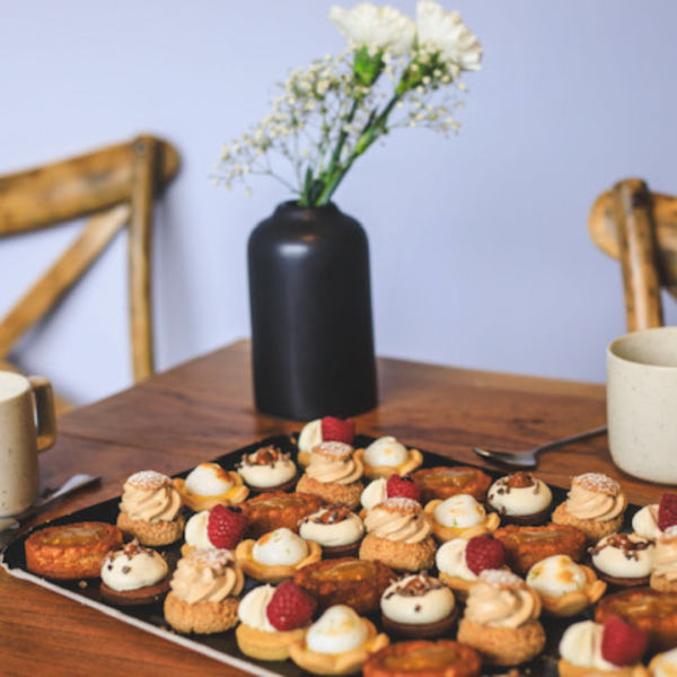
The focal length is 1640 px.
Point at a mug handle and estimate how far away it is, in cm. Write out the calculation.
Pixel: (44, 412)
Endpoints: (40, 376), (47, 448)
Span in pixels = sqrt((47 - 40)**2 + (448 - 376)**2) = 72 px
True span ~ 4.1 cm
Distance from the camera = focal length * true span / span in pixels = 1640 * 4.1 / 72 = 93.4 cm
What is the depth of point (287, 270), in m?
1.017
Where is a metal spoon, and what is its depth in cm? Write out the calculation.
Pixel: (534, 453)
Endpoints: (477, 455), (606, 430)
Span in pixels = sqrt((606 - 477)**2 + (455 - 430)**2) = 131 px
True span ~ 7.6 cm
Distance from the camera = focal length * true span / span in pixels = 1640 * 7.6 / 131 = 95.1 cm
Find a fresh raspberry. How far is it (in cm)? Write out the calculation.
Pixel: (290, 606)
Endpoints: (272, 625), (305, 590)
Span in pixels = sqrt((305 - 272)**2 + (625 - 590)**2) = 48 px
True span ~ 2.2 cm
Distance from the camera = focal length * true span / span in pixels = 1640 * 2.2 / 48 = 75.2 cm
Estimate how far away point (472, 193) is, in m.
1.351
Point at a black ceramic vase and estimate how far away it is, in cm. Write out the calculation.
Pixel: (311, 315)
Endpoints: (302, 207), (316, 416)
Span in pixels = sqrt((316 - 302)**2 + (416 - 207)**2) = 209 px
True span ~ 13.2 cm
Distance from the camera = focal length * true span / span in pixels = 1640 * 13.2 / 209 = 103.6 cm
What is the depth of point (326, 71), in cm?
99.4
